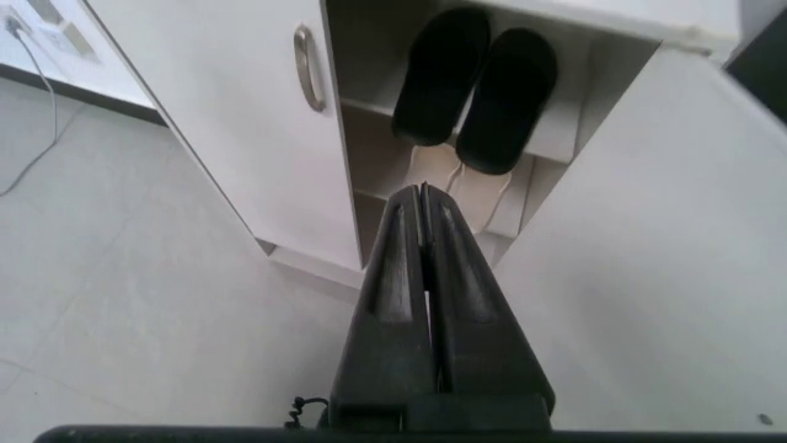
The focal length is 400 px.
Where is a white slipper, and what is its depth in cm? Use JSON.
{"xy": [435, 165], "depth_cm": 74.5}
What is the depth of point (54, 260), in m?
1.15
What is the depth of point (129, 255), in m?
1.14
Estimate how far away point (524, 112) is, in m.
0.54
